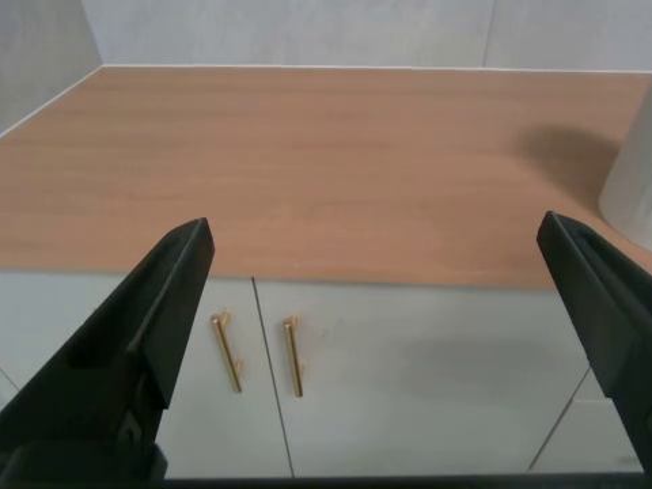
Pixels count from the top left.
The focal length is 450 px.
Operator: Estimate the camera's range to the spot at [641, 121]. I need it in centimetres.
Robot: around 41.9 cm
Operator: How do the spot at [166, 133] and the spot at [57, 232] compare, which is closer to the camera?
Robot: the spot at [57, 232]
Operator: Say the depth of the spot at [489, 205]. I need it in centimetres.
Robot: around 51.0 cm
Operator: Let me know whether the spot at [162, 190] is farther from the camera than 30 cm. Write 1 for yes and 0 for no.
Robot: 1
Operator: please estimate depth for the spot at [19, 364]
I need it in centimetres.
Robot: around 62.2 cm
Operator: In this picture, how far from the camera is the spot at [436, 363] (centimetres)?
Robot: around 55.1 cm
